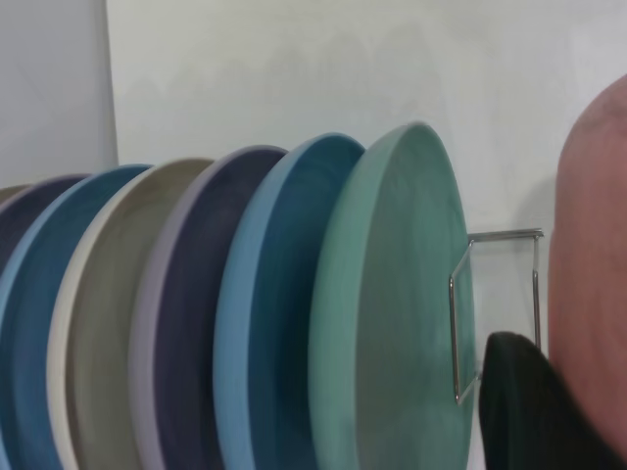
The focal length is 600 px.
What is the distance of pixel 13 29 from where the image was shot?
40.6cm

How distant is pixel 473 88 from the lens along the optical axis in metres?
0.372

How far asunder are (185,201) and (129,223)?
0.116ft

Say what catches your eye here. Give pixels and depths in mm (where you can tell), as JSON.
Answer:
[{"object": "pink plate", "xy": [593, 246]}, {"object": "teal-green plate", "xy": [392, 324]}, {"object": "rack", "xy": [454, 323], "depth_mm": 330}]

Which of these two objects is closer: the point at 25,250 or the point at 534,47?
the point at 25,250

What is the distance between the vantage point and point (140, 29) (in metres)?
0.452

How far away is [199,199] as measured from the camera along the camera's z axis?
23.4 cm

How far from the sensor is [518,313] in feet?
1.204

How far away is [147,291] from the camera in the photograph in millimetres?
210

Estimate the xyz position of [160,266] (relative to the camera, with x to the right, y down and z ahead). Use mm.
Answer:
(-57, 9, 213)

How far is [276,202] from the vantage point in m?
0.214

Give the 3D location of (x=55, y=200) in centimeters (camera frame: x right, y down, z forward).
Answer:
(-11.6, -1.9, 26.6)

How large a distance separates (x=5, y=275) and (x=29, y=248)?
0.014m

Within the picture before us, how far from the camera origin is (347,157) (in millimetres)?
282

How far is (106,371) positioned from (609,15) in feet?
1.068

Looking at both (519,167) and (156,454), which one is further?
(519,167)

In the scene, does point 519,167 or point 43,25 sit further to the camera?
point 43,25

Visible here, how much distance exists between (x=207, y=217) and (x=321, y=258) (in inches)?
2.30
